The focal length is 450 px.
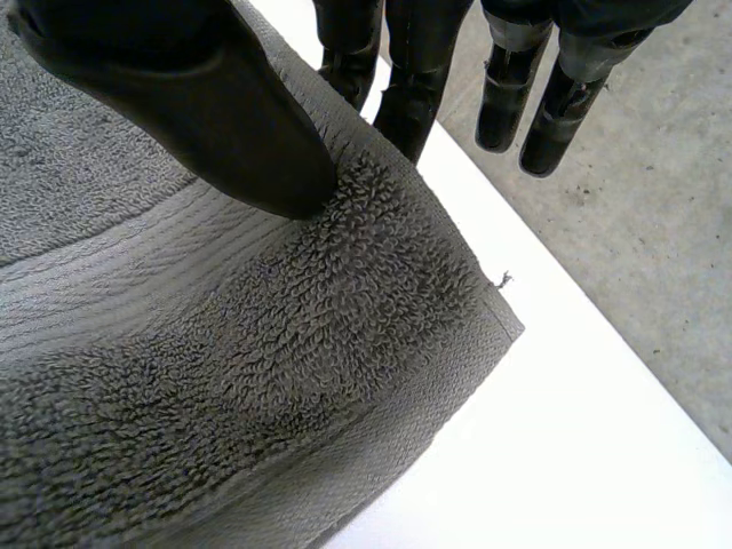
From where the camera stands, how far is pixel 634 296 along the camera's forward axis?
1.663 ft

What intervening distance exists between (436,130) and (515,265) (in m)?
0.232

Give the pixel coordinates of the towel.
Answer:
[229,343]

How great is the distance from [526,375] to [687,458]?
0.644 feet

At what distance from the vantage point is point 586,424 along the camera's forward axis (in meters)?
0.391

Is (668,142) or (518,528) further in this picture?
(668,142)

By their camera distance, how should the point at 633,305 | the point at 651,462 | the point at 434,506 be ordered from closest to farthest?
the point at 434,506 < the point at 651,462 < the point at 633,305

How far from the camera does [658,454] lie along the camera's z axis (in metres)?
0.413

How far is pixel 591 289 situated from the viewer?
53.4 centimetres

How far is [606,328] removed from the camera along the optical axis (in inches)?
20.02

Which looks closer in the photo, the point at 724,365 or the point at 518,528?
the point at 518,528

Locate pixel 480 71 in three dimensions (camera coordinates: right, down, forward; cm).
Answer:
(15.7, -26.4, 59.4)

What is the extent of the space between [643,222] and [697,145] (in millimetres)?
89

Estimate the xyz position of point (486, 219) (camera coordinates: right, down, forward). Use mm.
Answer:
(145, -60, 526)

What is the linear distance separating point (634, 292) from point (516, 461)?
0.933 feet

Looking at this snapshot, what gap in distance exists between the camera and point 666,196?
477 millimetres

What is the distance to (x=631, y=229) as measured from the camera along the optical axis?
50.1cm

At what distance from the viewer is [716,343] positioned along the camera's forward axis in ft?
1.519
